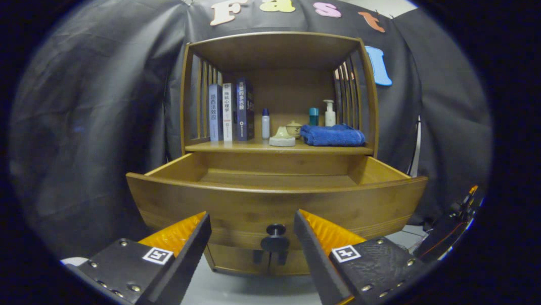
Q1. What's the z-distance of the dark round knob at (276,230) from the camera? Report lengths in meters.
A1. Estimated at 0.209 m.

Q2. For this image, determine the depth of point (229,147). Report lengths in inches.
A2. 17.5 in, roughly.

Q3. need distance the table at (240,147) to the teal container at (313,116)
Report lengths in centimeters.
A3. Roughly 34.5 cm in a straight line.

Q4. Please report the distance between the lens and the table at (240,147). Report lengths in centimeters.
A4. 45.7 cm.

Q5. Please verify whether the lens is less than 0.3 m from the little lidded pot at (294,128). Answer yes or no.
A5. No.

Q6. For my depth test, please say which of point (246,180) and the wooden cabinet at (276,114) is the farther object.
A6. The wooden cabinet at (276,114).

